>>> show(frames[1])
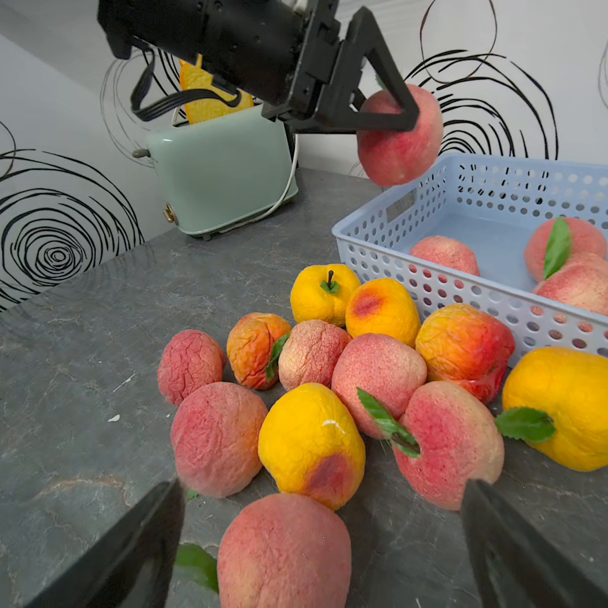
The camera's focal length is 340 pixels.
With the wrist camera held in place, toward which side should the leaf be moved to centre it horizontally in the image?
Left

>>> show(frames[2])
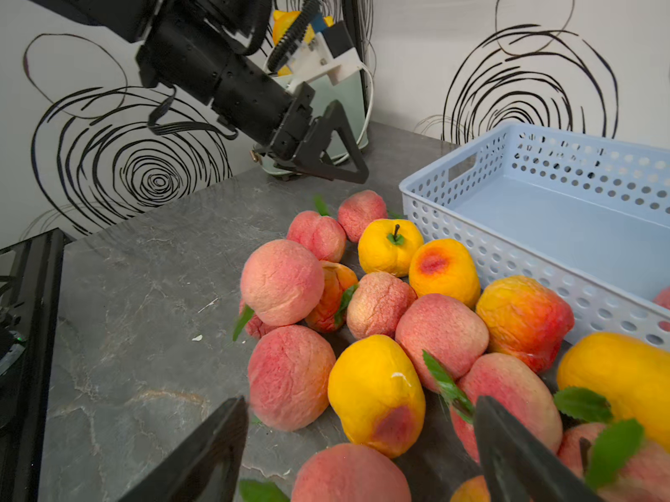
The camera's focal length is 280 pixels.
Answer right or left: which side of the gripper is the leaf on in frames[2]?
Right

